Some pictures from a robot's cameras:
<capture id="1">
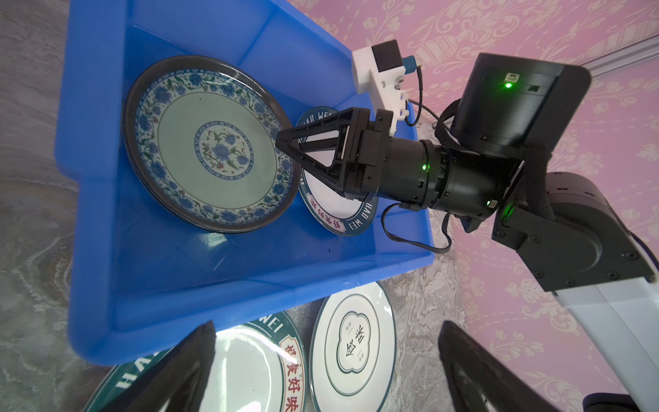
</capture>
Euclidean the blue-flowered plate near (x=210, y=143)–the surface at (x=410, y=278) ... 42.8 centimeters.
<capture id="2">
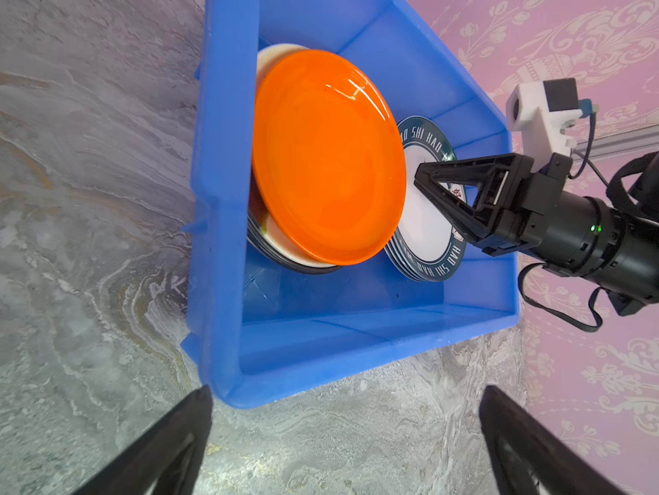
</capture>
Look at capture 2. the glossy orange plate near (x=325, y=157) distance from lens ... 21.6 centimeters.
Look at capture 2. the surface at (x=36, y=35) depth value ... 15.2 centimeters.
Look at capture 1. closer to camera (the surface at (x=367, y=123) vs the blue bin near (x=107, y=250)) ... The blue bin near (x=107, y=250).
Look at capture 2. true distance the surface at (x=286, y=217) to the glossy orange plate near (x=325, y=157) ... 6.4 centimeters.
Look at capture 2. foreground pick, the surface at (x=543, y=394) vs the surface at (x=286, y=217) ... The surface at (x=286, y=217).
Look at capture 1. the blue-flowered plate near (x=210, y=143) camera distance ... 21.2 centimeters.
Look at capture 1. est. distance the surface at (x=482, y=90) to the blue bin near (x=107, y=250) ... 23.4 centimeters.
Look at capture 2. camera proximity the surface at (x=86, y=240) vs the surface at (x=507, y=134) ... The surface at (x=86, y=240).
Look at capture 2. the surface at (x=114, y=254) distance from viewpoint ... 16.8 centimeters.
